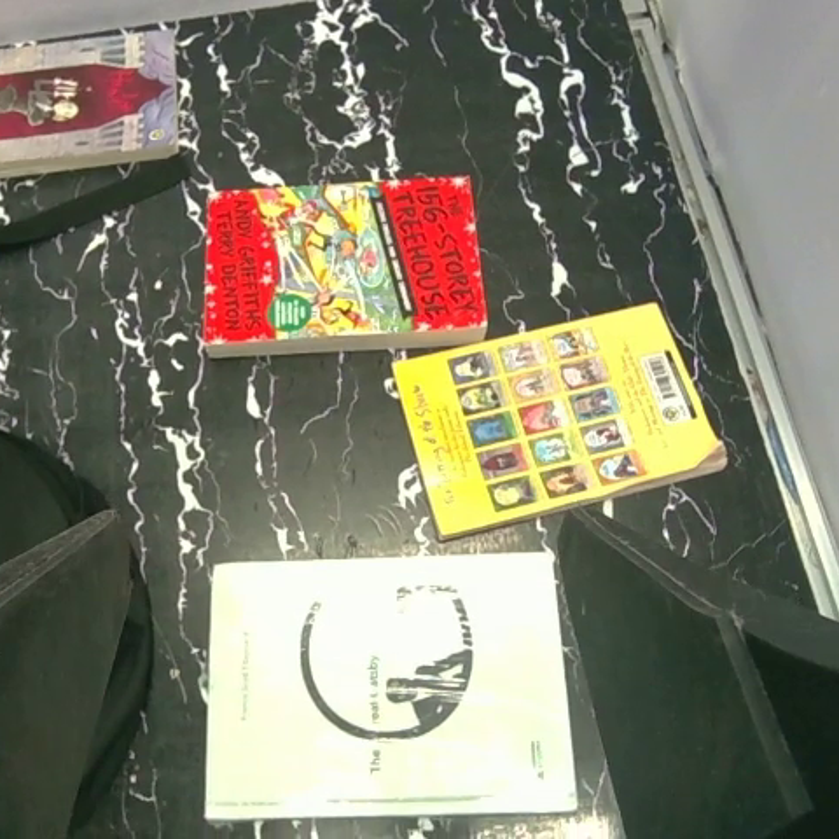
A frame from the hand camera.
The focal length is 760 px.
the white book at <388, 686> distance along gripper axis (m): 0.09
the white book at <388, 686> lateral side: right
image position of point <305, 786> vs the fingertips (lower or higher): lower
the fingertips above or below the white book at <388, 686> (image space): above
